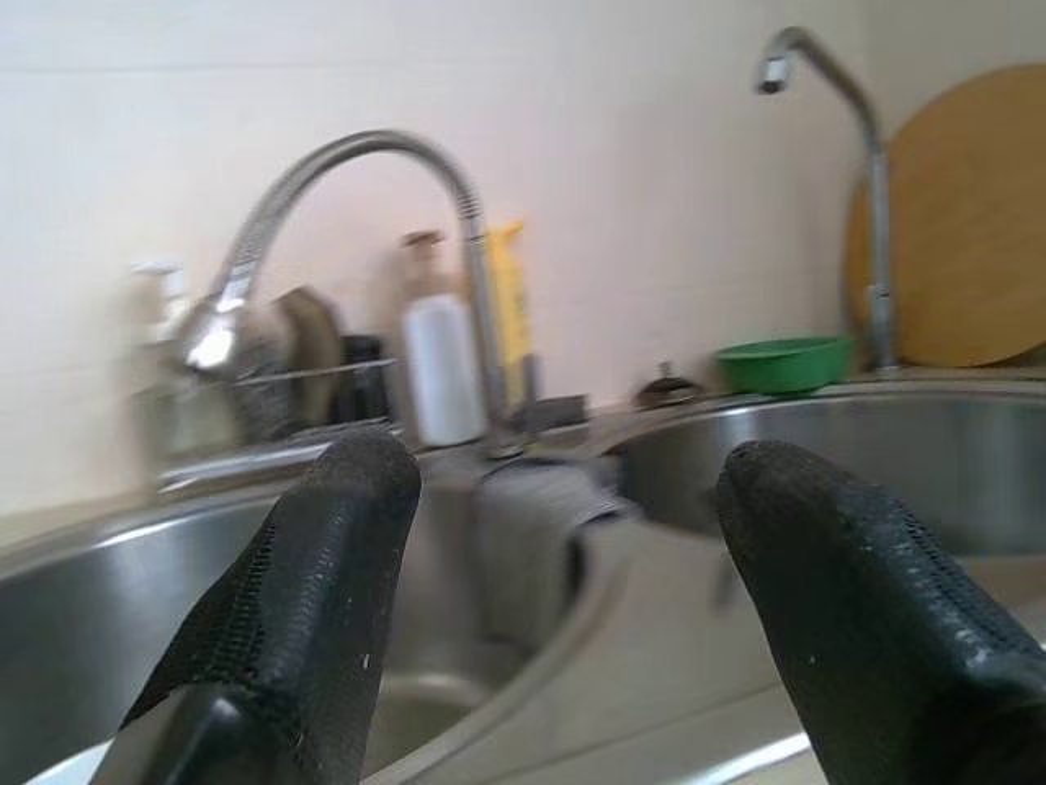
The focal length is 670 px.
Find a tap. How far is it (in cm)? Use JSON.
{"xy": [793, 40], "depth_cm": 60.4}
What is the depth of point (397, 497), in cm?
8.9
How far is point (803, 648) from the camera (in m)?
0.077
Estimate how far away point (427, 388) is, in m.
0.590
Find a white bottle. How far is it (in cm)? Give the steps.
Pixel: (437, 319)
Edge pixels: (423, 233), (454, 444)
Span in pixels = √((454 - 423)² + (444 - 233)²) = 213 px
True span ≈ 19.1 cm
Depth = focal length · true span / span in pixels = 670 · 19.1 / 213 = 60.1 cm
